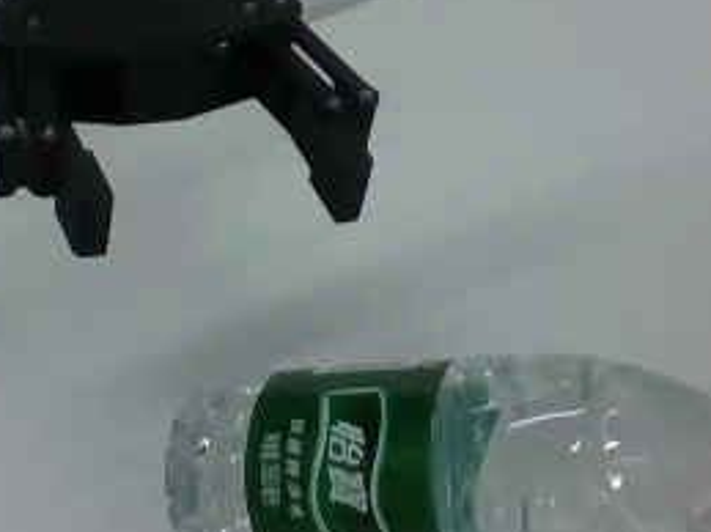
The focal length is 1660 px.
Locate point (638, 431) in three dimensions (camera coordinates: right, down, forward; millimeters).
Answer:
(70, 41, 418)

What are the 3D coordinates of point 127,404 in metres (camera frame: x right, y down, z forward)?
(-0.083, 0.050, 0.602)

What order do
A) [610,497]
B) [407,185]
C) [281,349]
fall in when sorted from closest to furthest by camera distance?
[610,497] < [281,349] < [407,185]

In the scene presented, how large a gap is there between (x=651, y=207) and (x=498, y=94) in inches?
6.22

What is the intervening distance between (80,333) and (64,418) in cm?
6.7

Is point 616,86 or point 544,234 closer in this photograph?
point 544,234

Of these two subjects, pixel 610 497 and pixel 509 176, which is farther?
pixel 509 176

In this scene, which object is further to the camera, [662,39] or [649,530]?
[662,39]

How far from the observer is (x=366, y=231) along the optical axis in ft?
2.220

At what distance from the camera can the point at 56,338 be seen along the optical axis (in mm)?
668

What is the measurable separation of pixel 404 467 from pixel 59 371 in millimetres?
256

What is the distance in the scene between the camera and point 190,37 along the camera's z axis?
42.2 centimetres

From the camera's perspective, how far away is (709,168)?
2.107 ft

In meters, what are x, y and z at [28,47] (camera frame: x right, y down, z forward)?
(-0.081, -0.054, 0.409)

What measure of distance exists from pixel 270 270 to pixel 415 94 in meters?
0.164

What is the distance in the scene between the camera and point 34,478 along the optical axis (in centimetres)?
57.4

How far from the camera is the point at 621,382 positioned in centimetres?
43.0

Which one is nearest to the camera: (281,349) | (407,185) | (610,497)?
(610,497)

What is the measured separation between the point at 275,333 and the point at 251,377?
30mm

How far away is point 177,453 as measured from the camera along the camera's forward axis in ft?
1.533

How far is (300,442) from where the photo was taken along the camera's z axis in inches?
17.13

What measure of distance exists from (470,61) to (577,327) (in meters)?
0.281

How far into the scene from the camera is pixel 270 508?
0.437 meters
